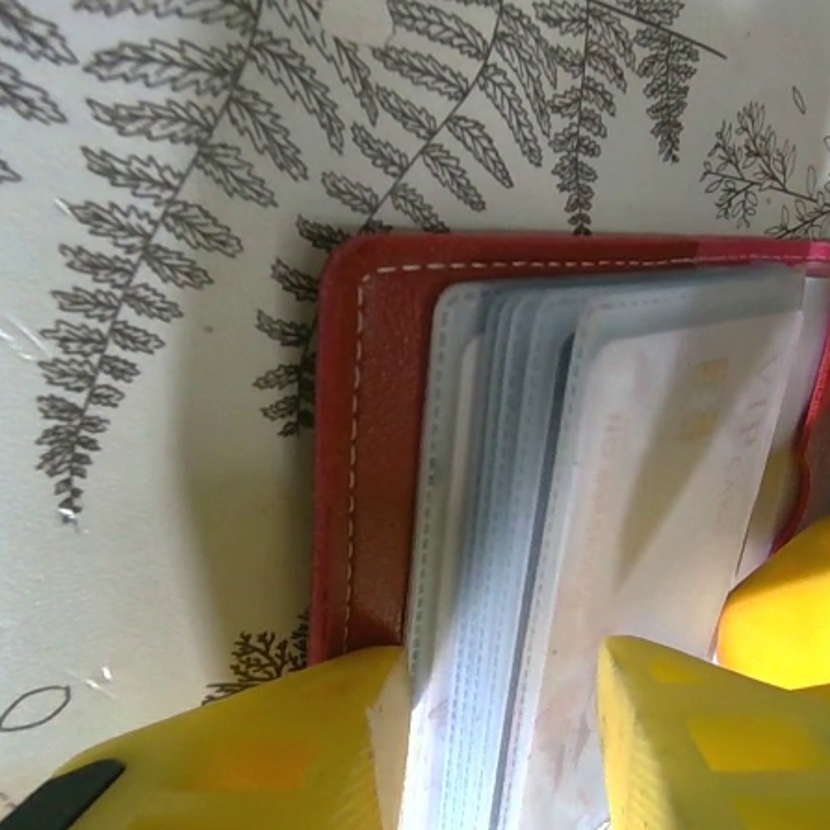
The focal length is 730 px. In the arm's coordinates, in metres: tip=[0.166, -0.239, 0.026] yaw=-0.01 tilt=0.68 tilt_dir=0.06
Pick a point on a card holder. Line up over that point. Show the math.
Card holder: at (361, 450)
Where the gripper would land: (495, 669)
Offset right in the image ≈ -0.012 m
Offset up in the image ≈ 0.034 m
Image right, in the arm's axes = (cos(yaw), sin(yaw)) = (cos(-0.01), sin(-0.01)) = (1.000, -0.010)
Image up, in the arm's axes = (-sin(yaw), cos(yaw)) = (0.010, 1.000)
Move = offset right × image right + offset up × image up = -0.012 × (1.000, -0.010) + 0.034 × (0.010, 1.000) = (-0.012, 0.034) m
New position = tip + move = (0.166, -0.239) + (-0.012, 0.034) = (0.154, -0.205) m
Distance to move = √((-0.012)² + 0.034²) = 0.036 m
Lined up before moving (within 0.02 m)? 0.036 ≥ 0.02, so no
